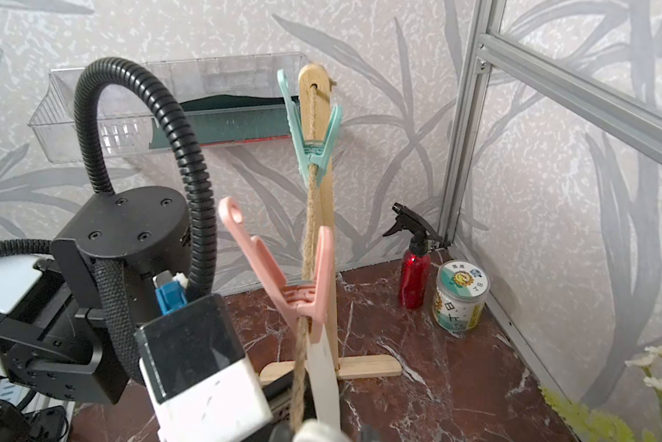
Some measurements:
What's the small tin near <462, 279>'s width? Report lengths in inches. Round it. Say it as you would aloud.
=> Three inches
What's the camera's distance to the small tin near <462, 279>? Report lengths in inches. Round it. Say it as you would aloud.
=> Twenty-six inches
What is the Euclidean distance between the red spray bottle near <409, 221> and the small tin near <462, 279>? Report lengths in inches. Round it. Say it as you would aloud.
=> Five inches
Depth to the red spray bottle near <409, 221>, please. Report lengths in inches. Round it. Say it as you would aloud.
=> Twenty-five inches
